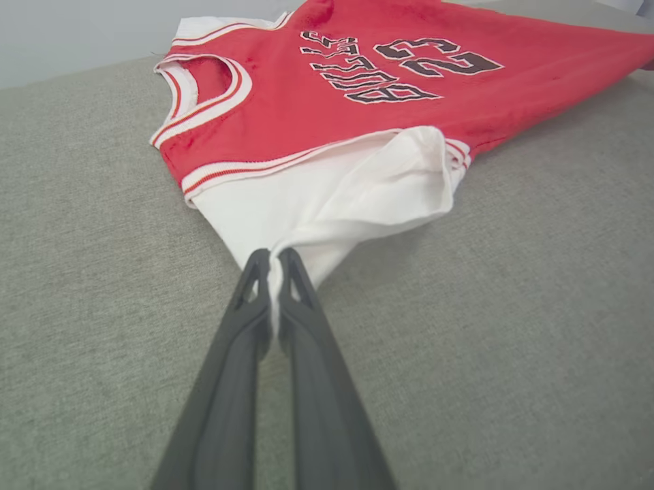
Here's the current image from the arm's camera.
Prompt: Please tell me whether the spot at x=133, y=46 or the spot at x=36, y=391 is farther from the camera.
Response: the spot at x=133, y=46

Prompt: The spot at x=60, y=162 or the spot at x=98, y=456, which one's closer?
Response: the spot at x=98, y=456

Prompt: What's the range from the camera to the spot at x=334, y=279 (cm)?
Response: 17.3 centimetres

Prompt: does the spot at x=476, y=463 exceed 30 centimetres in distance from the camera
Response: no

Prompt: i need the depth for the spot at x=282, y=171
(Unit: cm)
Response: 18.6 centimetres

Prompt: How far do you reckon the spot at x=60, y=162 is from the spot at x=98, y=456 (cm)?
Response: 19.6 centimetres

